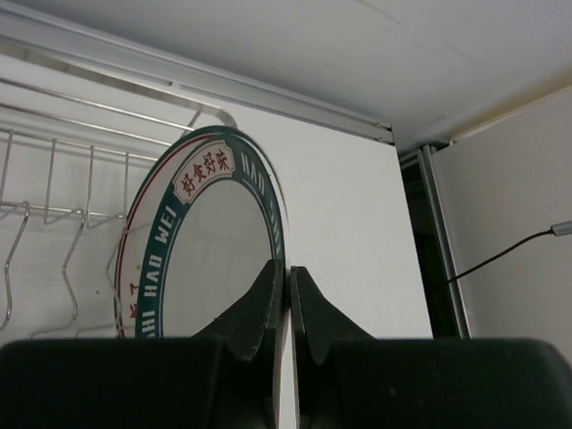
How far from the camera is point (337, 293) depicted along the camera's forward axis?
1.631 ft

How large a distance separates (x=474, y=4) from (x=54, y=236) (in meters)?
0.54

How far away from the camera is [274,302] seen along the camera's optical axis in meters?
0.10

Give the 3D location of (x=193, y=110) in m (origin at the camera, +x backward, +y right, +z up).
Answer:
(-0.450, -0.108, 0.121)

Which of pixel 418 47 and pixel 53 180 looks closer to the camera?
pixel 53 180

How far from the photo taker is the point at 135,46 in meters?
0.44

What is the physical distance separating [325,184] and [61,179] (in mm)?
325

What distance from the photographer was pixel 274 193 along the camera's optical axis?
16.2 centimetres

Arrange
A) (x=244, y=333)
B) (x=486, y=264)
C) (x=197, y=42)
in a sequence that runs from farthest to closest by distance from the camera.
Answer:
(x=486, y=264) → (x=197, y=42) → (x=244, y=333)

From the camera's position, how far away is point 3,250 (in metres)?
0.30

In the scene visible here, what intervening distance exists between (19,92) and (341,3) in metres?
0.35

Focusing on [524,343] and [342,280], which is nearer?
[524,343]

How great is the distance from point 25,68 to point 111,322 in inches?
9.72

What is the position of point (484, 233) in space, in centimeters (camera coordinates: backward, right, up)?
(-75.0, 39.1, -3.7)

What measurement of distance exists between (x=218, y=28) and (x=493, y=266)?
63.8 cm

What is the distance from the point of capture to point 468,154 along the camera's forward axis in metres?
0.79

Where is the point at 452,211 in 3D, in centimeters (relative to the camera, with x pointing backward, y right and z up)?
(-80.8, 35.2, 0.6)

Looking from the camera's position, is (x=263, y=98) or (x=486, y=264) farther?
(x=486, y=264)

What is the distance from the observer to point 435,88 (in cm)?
65.7

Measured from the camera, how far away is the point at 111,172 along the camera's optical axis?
371 mm

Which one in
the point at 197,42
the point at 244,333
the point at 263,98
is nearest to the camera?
the point at 244,333

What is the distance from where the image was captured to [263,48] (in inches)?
19.60

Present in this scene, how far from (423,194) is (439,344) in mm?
864
